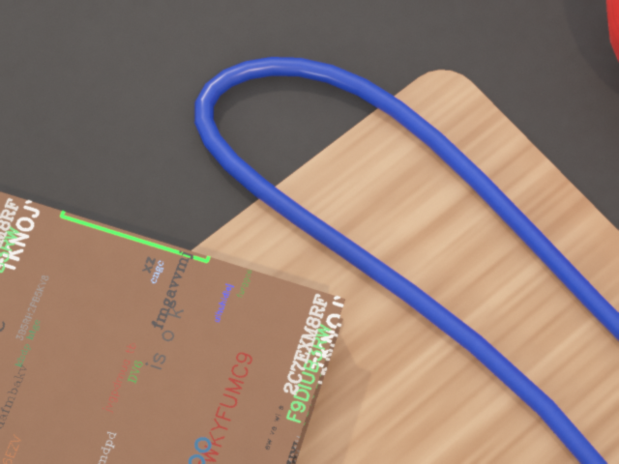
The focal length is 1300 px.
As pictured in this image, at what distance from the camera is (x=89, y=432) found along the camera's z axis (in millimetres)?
325

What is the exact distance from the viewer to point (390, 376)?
34.9cm

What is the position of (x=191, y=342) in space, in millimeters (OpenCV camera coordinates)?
(-30, 28, 333)

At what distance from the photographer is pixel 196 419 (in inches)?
12.84

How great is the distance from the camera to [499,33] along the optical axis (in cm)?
38.9

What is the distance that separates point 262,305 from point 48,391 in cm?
5.8

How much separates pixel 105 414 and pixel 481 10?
0.166m

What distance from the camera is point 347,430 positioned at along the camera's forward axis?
1.128 feet

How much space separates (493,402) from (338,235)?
62mm

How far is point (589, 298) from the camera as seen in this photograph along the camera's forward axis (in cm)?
35.2

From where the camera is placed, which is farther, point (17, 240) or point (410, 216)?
point (410, 216)

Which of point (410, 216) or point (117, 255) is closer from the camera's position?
point (117, 255)

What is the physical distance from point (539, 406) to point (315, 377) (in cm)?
6.1

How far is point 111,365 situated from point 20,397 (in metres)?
0.024

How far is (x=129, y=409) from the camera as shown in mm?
327

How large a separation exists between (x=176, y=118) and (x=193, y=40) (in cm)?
2.6

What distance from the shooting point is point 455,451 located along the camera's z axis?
13.47 inches

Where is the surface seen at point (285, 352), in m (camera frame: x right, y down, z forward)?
(-0.006, 0.031, 0.332)

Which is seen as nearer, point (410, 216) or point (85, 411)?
point (85, 411)

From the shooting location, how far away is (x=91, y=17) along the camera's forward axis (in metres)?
0.389

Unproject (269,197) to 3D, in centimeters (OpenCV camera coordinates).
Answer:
(-1.1, -1.0, 36.2)
